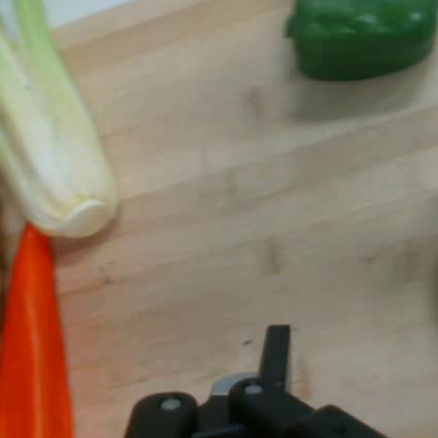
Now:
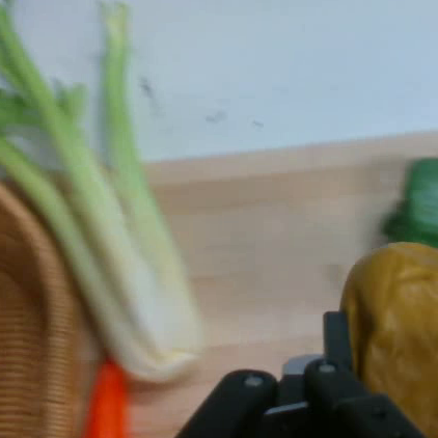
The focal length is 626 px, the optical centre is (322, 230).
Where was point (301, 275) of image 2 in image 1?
[217, 108]
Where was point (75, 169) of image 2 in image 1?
out of view
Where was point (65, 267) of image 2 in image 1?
out of view
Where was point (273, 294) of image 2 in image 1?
[190, 132]
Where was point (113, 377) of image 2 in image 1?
[32, 237]
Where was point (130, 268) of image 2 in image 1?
[26, 122]
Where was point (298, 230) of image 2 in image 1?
[210, 61]
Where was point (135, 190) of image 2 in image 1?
[31, 45]
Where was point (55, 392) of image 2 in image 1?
out of view
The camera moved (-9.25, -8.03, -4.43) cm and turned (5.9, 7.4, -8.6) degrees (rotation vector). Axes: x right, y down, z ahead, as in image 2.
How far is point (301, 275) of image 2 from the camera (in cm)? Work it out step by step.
Match in image 1: (217, 108)
Lens distortion: small
Without the rotation = (217, 108) rotated by (-5.9, -7.4, 8.6) degrees = (149, 151)
Shift in x = 149 - 301 = -152 px
Pixels from centre = 149 - 322 = -173 px
Depth = (focal length * move right - pixels from centre * move ahead) / shift = (626 * (-9.25) - (-173) * (-4.43)) / (-152) = (-5790.5 - 766.39) / (-152) = -6556.89 / (-152) = 43.1 cm
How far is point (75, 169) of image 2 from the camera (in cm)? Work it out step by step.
Match in image 1: out of view, so can't triangulate
Estimated depth ≈ 43.1 cm
